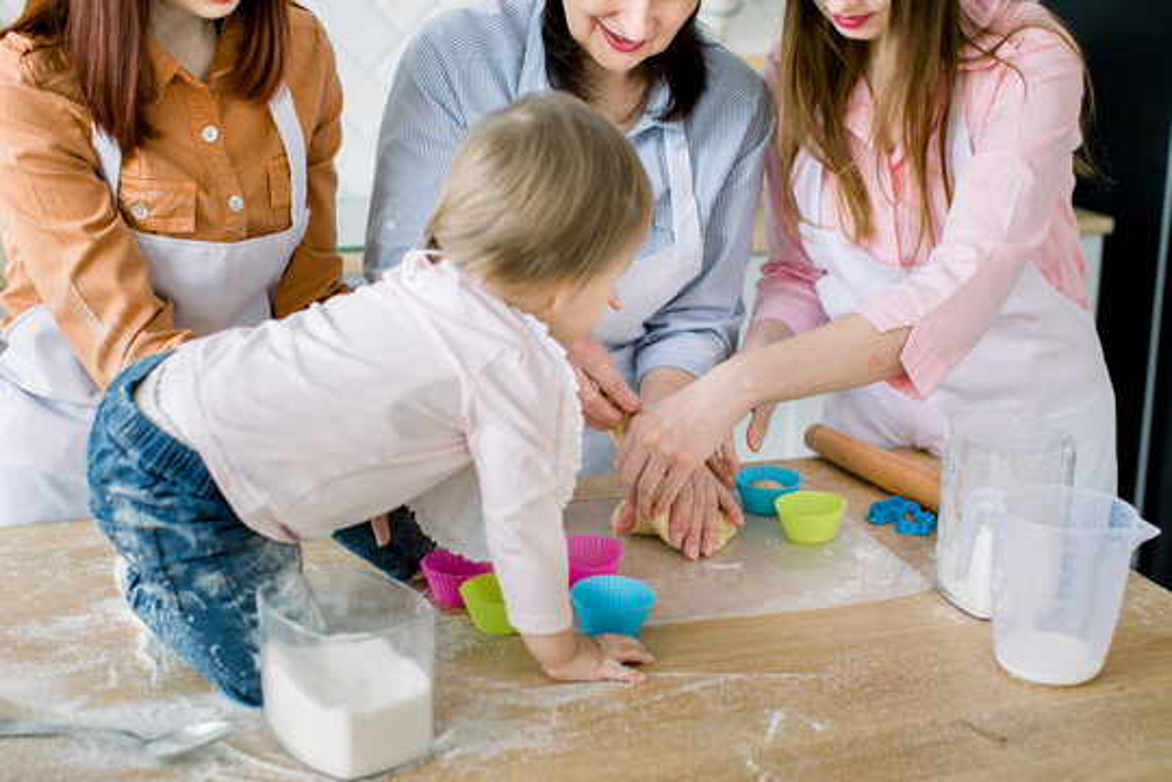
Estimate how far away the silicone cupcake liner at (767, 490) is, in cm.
136.2
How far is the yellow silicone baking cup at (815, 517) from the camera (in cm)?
125.5
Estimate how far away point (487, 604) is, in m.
1.041
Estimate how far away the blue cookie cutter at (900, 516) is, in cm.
130.9
